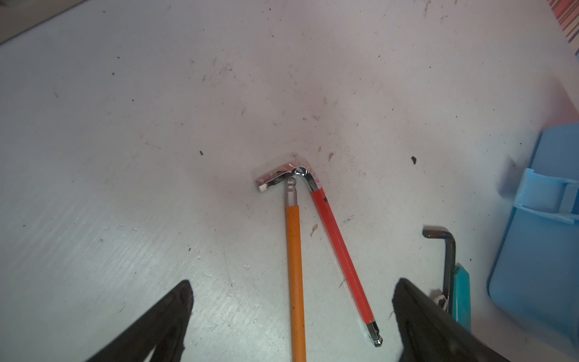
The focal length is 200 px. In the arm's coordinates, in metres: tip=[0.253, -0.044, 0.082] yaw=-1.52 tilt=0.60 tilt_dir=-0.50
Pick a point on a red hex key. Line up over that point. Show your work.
Red hex key: at (341, 250)
Where the gripper would land: (258, 248)
Error right in the image ≈ 0.071 m
Error up in the image ≈ -0.007 m
Image right, in the arm's axes = (cos(yaw), sin(yaw)) = (cos(-1.52), sin(-1.52)) = (0.051, -0.999)
Image up, in the arm's axes = (-sin(yaw), cos(yaw)) = (0.999, 0.051)
Move = error right × image right + error up × image up = 0.071 × (0.051, -0.999) + (-0.007) × (0.999, 0.051) = (-0.003, -0.071) m
New position = tip + move = (0.253, -0.044) + (-0.003, -0.071) = (0.250, -0.115) m
Length of the move = √((-0.003)² + (-0.071)²) = 0.071 m
Lined up before moving (within 0.02 m)? 0.071 ≥ 0.02, so no
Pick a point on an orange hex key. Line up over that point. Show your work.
Orange hex key: at (295, 266)
Where the gripper would land: (258, 248)
Error right in the image ≈ 0.028 m
Error up in the image ≈ -0.014 m
Image right, in the arm's axes = (cos(yaw), sin(yaw)) = (cos(-1.52), sin(-1.52)) = (0.051, -0.999)
Image up, in the arm's axes = (-sin(yaw), cos(yaw)) = (0.999, 0.051)
Move = error right × image right + error up × image up = 0.028 × (0.051, -0.999) + (-0.014) × (0.999, 0.051) = (-0.013, -0.029) m
New position = tip + move = (0.253, -0.044) + (-0.013, -0.029) = (0.240, -0.073) m
Length of the move = √((-0.013)² + (-0.029)²) = 0.032 m
Lined up before moving (within 0.02 m)? 0.032 ≥ 0.02, so no
